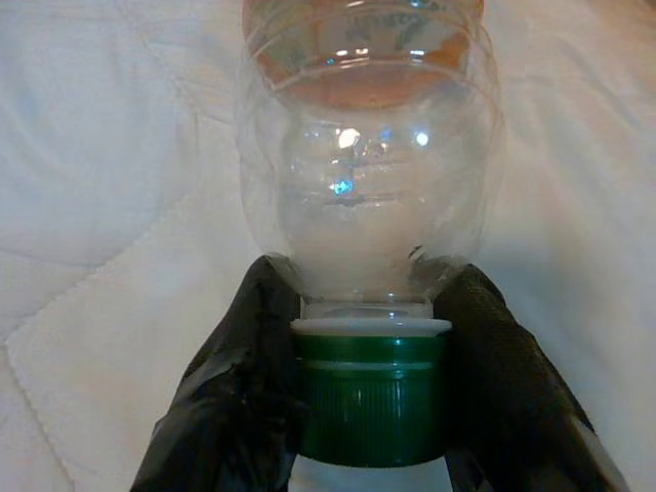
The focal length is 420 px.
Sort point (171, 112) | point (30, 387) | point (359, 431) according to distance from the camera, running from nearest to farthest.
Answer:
point (359, 431) < point (30, 387) < point (171, 112)

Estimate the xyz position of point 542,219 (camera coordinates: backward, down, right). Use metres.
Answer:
(-0.139, -0.008, 0.073)

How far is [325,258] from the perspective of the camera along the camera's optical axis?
0.08 meters

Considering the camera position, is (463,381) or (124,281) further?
(124,281)

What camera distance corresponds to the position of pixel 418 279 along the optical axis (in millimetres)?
80

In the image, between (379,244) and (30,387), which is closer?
(379,244)

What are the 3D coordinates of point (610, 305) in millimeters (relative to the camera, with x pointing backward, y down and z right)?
(-133, 20, 92)

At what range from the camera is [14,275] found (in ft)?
0.37

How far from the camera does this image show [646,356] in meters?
0.13

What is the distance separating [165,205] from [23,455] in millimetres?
73

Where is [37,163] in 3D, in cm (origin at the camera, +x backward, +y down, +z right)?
(-12.4, -2.4, -8.6)

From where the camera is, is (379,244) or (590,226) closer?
(379,244)

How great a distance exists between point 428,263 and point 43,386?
101 millimetres

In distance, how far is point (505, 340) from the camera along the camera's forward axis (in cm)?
6.4

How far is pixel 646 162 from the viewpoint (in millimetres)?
141

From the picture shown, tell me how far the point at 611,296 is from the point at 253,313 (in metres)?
0.12

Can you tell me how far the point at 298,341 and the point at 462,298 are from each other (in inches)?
1.17

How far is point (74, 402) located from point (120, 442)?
0.053ft

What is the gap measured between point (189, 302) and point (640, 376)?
0.14 meters

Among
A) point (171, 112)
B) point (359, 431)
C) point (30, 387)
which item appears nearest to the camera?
point (359, 431)

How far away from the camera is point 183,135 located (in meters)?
0.13

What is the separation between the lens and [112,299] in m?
0.12

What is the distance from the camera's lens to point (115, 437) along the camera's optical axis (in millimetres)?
106
